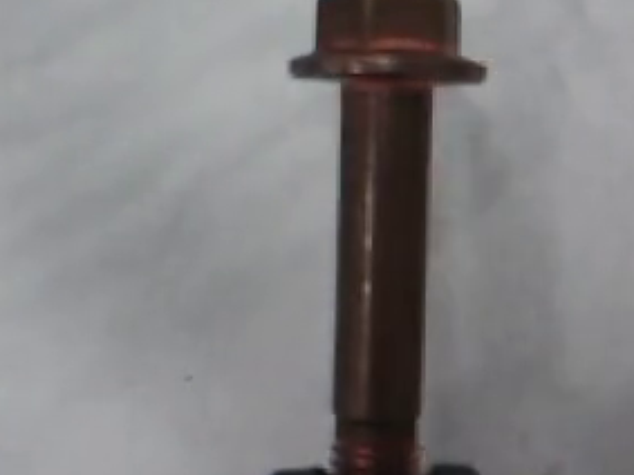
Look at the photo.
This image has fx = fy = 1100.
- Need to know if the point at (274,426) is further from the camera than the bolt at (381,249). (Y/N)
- Y
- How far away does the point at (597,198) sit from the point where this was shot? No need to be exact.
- I'd estimate 13 cm.
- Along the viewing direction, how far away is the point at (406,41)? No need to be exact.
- The camera is 10 cm from the point at (406,41).
